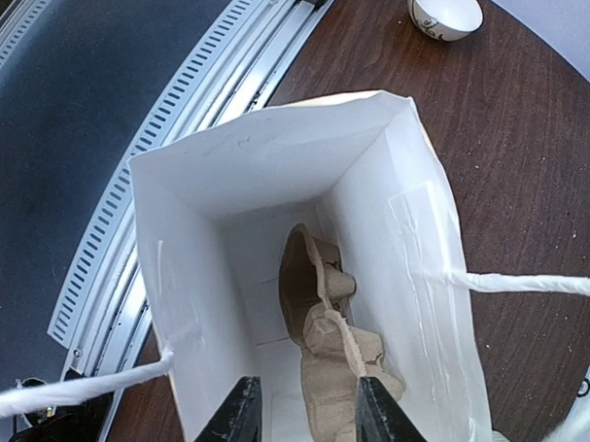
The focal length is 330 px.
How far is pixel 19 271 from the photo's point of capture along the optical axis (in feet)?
1.096

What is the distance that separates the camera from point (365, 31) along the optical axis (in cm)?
41.2

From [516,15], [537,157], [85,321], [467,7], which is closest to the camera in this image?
[85,321]

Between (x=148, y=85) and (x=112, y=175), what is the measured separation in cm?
12.6

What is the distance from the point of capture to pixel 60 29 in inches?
14.64

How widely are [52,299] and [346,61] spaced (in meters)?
0.497

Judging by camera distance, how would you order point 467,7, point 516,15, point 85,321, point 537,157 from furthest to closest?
point 516,15, point 537,157, point 467,7, point 85,321

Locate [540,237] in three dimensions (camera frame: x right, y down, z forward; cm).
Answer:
(37.4, 2.6, 40.5)

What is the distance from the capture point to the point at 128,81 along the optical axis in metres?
0.373

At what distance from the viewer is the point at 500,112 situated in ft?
1.378

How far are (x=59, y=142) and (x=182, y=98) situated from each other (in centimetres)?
18.2

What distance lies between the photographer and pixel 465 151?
1.332 ft

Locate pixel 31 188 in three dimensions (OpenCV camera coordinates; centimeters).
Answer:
(-35.7, -4.2, 34.7)

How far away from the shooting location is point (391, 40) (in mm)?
415

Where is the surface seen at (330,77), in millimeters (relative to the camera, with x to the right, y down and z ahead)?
(46, -187, 399)

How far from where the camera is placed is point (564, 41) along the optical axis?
0.468 meters

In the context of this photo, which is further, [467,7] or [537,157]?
[537,157]

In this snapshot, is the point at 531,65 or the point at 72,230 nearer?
the point at 72,230

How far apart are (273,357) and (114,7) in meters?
0.545

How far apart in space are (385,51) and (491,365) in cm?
47.2

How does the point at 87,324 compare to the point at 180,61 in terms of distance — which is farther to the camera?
the point at 180,61

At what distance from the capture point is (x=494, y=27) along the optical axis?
0.442m

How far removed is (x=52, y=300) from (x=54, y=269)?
4.1cm
